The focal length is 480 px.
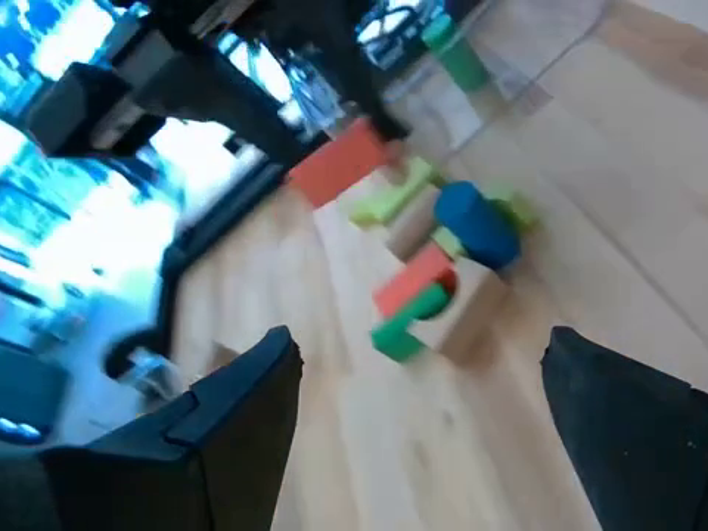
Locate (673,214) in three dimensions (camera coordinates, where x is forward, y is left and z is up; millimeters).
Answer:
(257, -179, 28)

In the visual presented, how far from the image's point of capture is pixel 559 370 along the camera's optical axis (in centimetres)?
9.4

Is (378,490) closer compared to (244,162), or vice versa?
(378,490)

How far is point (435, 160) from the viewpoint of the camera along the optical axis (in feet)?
1.41

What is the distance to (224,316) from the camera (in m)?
0.55

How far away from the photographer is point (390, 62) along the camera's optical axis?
547mm

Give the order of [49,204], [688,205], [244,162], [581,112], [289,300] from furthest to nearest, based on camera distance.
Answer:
[49,204] > [244,162] > [289,300] > [581,112] > [688,205]

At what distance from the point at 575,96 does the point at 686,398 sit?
340 mm

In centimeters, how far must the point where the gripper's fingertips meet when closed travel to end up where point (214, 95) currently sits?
12.8

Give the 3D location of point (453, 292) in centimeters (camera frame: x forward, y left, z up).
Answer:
(30.8, -6.5, -1.8)

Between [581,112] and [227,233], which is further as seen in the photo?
[227,233]

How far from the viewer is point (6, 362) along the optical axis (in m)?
2.99

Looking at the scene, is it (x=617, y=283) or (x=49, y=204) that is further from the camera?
(x=49, y=204)

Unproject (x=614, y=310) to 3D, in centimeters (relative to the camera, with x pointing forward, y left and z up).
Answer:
(25.3, -14.2, -2.5)

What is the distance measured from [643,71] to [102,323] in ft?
11.77

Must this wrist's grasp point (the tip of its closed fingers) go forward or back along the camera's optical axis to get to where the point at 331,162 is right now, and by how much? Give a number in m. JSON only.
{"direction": "forward", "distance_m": 0.042}

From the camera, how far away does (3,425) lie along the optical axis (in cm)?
277.7

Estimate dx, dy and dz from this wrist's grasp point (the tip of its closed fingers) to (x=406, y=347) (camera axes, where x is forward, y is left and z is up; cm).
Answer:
(21.5, -2.1, -3.6)

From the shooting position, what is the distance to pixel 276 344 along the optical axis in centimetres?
9.5

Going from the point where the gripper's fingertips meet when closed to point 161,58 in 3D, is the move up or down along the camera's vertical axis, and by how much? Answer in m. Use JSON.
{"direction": "up", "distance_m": 0.094}

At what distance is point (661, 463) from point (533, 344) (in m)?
0.22

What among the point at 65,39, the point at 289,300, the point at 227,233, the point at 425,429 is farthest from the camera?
the point at 65,39

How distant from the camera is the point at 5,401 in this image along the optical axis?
9.330ft

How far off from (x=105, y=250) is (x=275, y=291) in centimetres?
393.8

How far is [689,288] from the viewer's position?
23.3 cm

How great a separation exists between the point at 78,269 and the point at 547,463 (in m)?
4.25

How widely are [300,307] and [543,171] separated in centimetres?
24.6
